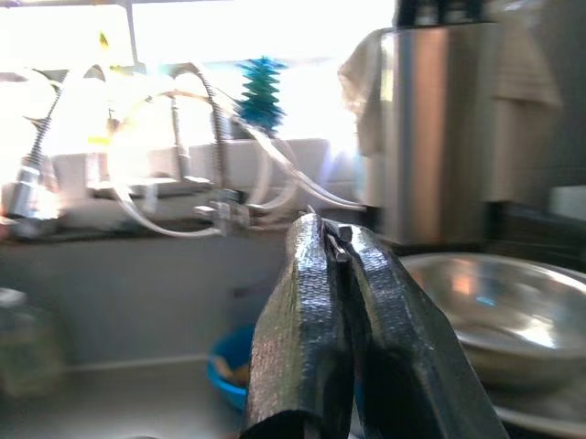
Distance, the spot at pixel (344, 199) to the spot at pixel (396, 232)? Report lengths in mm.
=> 180
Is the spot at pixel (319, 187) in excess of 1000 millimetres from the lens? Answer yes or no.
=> No.
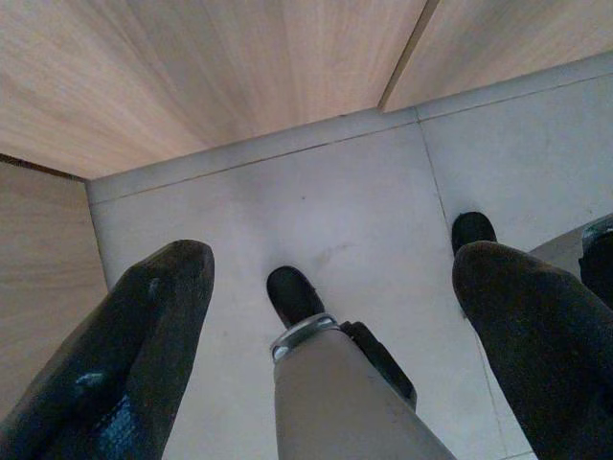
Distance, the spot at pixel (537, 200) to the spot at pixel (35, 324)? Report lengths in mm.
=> 752
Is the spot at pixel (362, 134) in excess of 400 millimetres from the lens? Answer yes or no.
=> Yes.
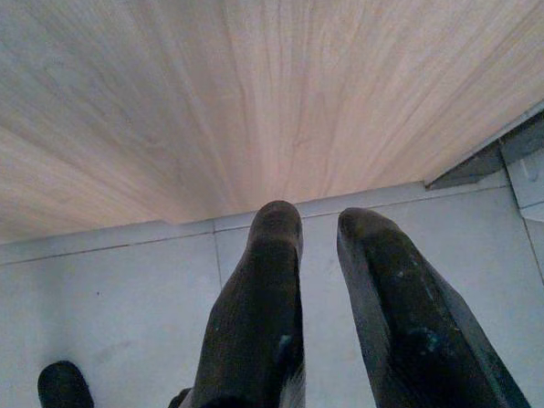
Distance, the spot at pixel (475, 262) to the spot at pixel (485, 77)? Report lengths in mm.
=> 493
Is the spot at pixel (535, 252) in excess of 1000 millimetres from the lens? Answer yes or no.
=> No.
